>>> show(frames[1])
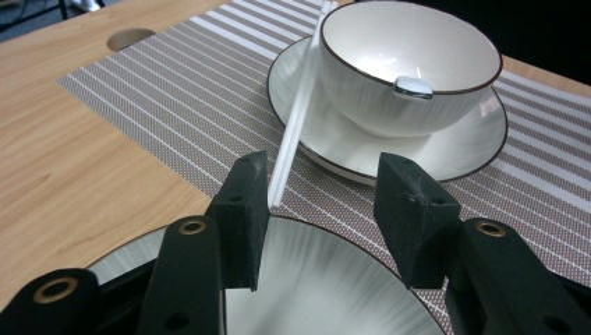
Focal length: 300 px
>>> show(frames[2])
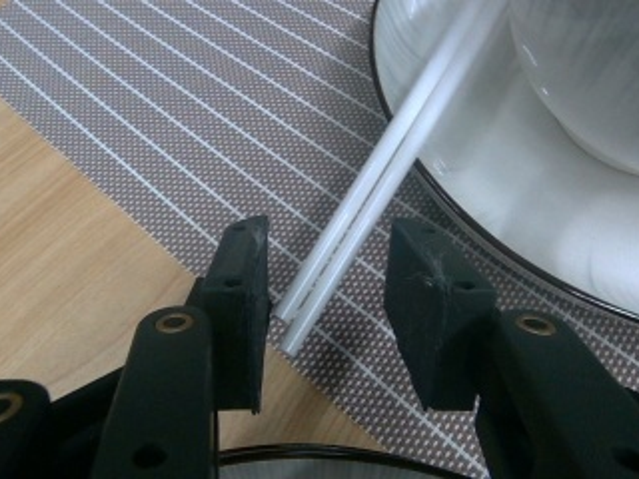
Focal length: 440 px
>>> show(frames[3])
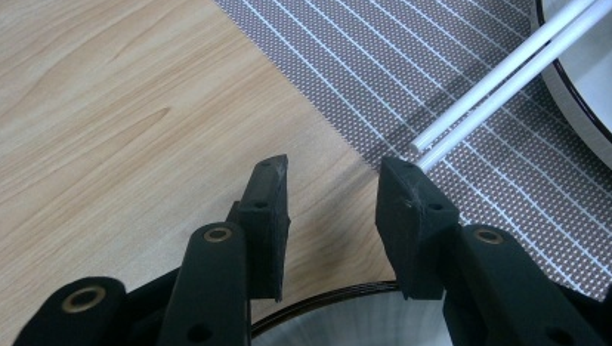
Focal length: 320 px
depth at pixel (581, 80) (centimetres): 13.0
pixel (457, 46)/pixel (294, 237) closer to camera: pixel (294, 237)
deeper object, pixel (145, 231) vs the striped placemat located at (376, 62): striped placemat located at (376, 62)
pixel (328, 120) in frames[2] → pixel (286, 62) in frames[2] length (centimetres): 3.5
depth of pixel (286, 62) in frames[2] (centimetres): 17.6
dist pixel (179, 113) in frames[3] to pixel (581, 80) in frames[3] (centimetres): 17.3
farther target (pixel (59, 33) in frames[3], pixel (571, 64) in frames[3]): pixel (59, 33) in frames[3]
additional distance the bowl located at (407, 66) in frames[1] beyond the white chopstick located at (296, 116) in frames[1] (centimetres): 3.9
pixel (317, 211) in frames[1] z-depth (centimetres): 19.6
